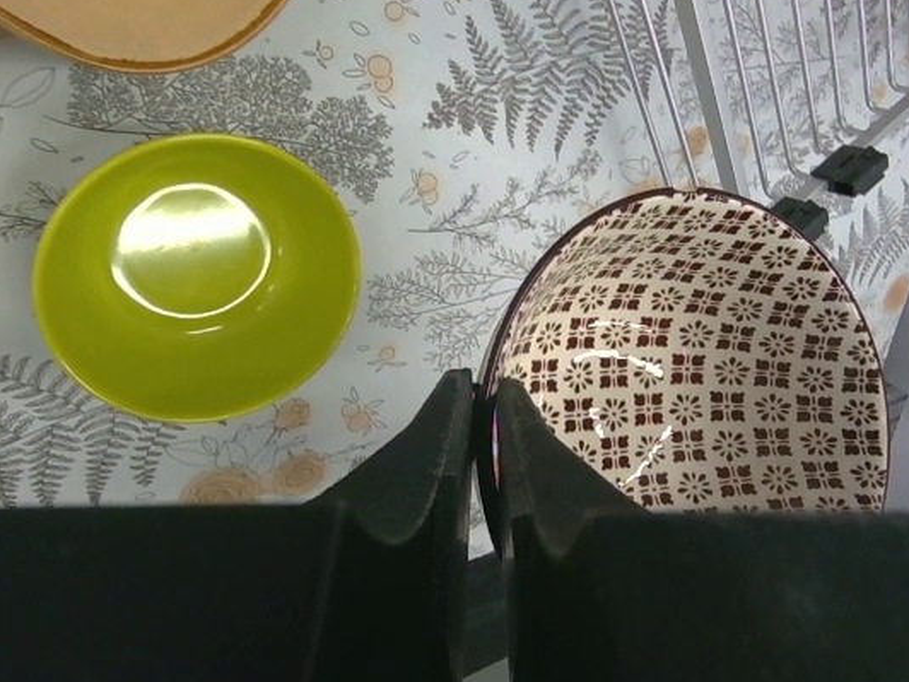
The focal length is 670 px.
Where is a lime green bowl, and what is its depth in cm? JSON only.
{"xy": [199, 262], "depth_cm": 28.1}
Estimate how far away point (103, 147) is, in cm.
25.3
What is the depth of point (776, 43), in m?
0.41
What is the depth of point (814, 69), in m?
0.44
